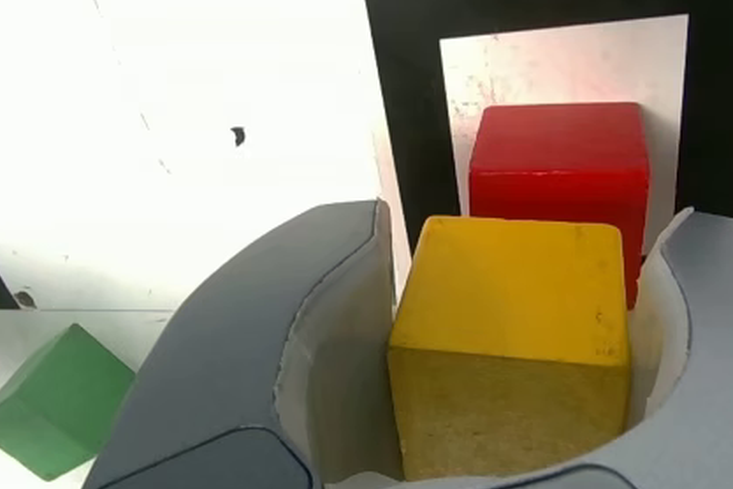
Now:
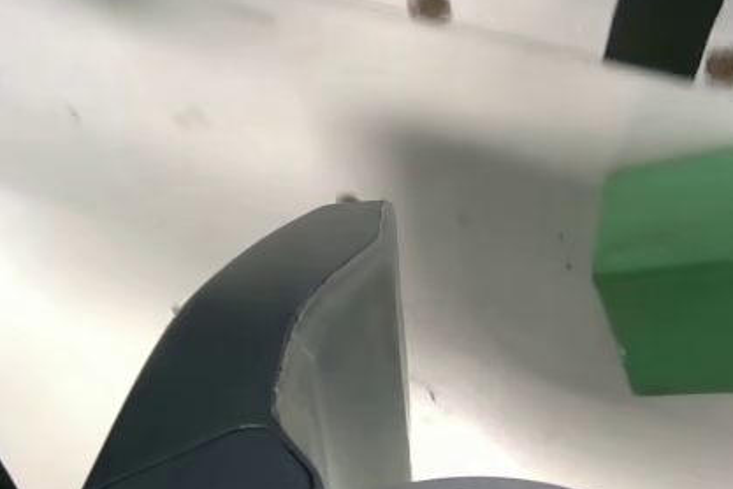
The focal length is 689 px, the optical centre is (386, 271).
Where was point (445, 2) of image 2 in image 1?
out of view
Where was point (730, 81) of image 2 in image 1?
[33, 306]
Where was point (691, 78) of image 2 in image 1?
[19, 308]
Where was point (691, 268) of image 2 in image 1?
out of view
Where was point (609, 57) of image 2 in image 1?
out of view
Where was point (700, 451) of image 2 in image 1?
out of view
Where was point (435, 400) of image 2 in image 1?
out of view
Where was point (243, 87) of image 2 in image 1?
out of view
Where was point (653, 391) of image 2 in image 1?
[44, 477]
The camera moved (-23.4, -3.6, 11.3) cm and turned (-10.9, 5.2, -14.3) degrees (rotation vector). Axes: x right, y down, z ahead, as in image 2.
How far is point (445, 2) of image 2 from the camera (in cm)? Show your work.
Match in image 1: out of view, so can't triangulate
Depth ≈ 15.3 cm
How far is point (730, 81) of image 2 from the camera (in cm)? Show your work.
Match in image 1: (33, 306)
Lens distortion: small
With the camera's turn undone = (33, 306) rotated by (10.9, -5.2, 14.3) degrees = (-39, 70)
Parallax in x = -39 − 730 = -769 px
Pixels from centre = -39 − 386 = -425 px
Depth = (focal length × move right − pixels from centre × move ahead) ÷ parallax = (689 × (-23.4) − (-425) × 11.3) ÷ (-769) = (-16122.6 − (-4802.5)) ÷ (-769) = -11320.1 ÷ (-769) = 14.7 cm
